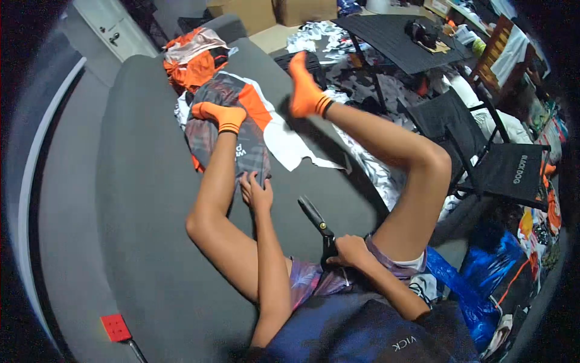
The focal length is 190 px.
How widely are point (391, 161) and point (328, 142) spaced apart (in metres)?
0.213

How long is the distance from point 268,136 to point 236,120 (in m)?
0.139

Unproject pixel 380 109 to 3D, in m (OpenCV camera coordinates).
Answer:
(0.565, -0.473, 0.995)

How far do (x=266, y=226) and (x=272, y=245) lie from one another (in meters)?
0.049

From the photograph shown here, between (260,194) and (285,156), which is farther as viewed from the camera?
(285,156)

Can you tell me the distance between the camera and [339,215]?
52.2cm

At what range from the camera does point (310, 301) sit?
342 millimetres

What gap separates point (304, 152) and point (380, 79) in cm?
95.0

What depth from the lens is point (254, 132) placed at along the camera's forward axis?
636mm

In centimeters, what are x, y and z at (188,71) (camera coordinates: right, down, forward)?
(-48.5, -54.3, 67.0)

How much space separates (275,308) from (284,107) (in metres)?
0.611

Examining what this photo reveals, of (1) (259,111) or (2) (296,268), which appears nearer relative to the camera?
(2) (296,268)

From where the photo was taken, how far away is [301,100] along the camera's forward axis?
1.694ft

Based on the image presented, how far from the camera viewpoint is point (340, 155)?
1.837 ft

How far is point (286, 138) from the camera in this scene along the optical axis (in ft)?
1.990

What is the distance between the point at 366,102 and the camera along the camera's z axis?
100.8 centimetres

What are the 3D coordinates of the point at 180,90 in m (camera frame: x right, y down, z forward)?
(-0.555, -0.482, 0.733)

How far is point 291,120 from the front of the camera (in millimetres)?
606

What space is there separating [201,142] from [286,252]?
0.498 metres

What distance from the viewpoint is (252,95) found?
2.188 feet
